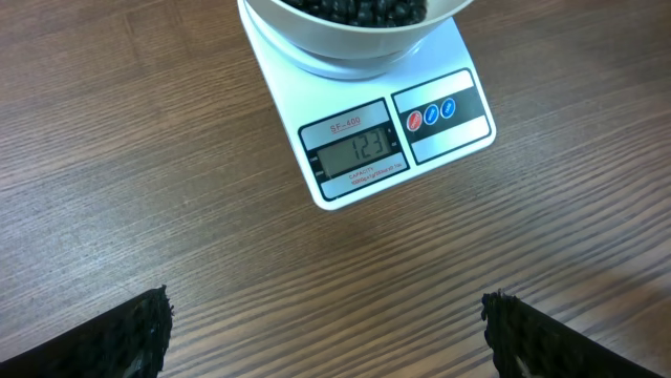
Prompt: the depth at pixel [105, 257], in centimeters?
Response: 23 cm.

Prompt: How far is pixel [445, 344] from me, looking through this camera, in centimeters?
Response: 25 cm.

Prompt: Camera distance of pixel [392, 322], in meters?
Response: 0.25 m.

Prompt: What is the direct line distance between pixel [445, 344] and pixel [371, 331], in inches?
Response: 2 in.

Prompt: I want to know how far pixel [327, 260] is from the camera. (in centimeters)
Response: 25 cm.

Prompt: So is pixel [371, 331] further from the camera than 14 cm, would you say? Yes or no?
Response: Yes.

